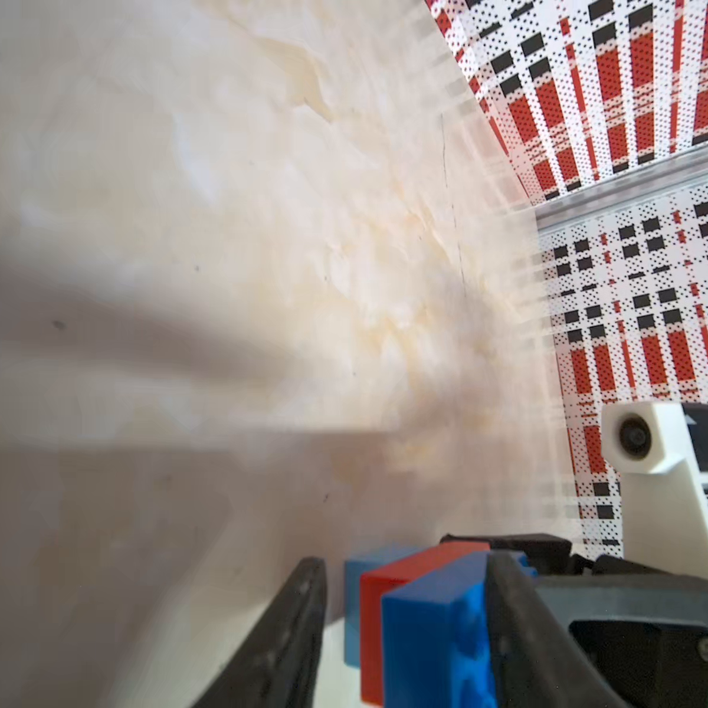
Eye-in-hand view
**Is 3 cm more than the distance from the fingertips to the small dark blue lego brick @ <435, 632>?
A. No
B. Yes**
B

